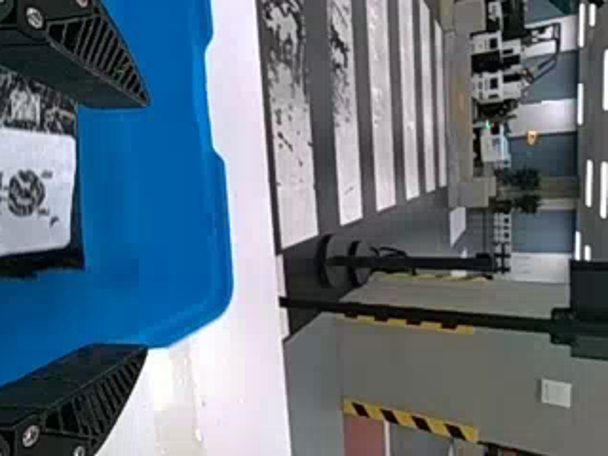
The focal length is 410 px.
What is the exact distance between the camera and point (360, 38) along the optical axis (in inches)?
114.41

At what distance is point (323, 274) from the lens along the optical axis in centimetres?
239.1

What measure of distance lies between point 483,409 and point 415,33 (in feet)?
12.288

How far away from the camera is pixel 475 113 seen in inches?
354.59

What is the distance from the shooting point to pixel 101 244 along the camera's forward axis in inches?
11.31

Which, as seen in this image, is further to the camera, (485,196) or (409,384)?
(485,196)

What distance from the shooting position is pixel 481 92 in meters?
8.436

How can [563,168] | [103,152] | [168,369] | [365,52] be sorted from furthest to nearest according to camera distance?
[563,168], [365,52], [168,369], [103,152]

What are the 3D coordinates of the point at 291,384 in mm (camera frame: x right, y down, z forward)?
(-62, 787, 2060)

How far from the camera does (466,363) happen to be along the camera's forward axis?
7.257ft

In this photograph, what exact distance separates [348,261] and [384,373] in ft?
2.294

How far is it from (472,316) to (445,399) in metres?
1.090

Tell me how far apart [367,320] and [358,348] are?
200mm

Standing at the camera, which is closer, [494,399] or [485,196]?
[494,399]

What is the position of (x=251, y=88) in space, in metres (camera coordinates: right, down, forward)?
(-0.059, -0.158, 0.464)

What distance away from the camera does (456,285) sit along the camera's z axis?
8.917ft

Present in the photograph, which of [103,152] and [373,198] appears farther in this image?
[373,198]

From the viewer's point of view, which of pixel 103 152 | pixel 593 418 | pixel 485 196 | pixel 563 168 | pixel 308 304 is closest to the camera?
pixel 103 152

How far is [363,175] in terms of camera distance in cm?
298.4

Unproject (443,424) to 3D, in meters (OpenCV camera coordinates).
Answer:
(0.784, 1.107, 2.310)

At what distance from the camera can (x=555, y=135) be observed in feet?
37.879

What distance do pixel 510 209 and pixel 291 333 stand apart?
462.46 inches

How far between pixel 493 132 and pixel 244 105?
373.49 inches
